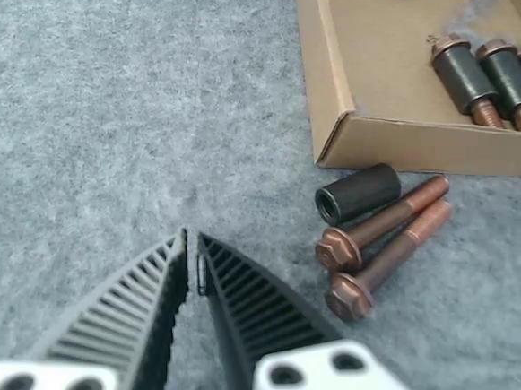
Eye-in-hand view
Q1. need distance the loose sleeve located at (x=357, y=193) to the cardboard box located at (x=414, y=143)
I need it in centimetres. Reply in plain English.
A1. Straight-line distance, the loose sleeve to the cardboard box: 3.5 centimetres.

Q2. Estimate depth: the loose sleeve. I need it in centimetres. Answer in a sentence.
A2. The camera sees the loose sleeve at a depth of 17.3 centimetres.

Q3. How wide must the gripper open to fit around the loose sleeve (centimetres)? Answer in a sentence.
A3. Edge to edge, the loose sleeve spans 1.8 centimetres.

